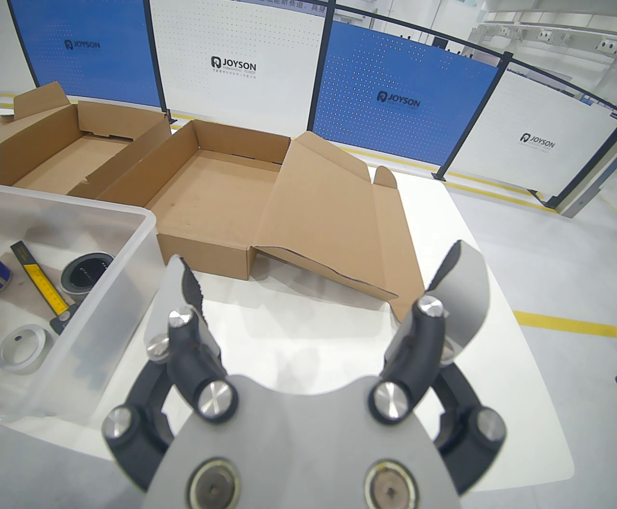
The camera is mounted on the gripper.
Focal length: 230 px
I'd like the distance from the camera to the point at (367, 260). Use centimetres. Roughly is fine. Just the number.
35

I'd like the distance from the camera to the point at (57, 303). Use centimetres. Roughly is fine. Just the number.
24

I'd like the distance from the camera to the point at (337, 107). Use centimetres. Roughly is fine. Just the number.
216

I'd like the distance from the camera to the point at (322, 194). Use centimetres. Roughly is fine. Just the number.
40

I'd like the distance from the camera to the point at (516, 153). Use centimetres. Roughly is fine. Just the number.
218

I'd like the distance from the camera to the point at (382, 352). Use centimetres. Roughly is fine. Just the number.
28

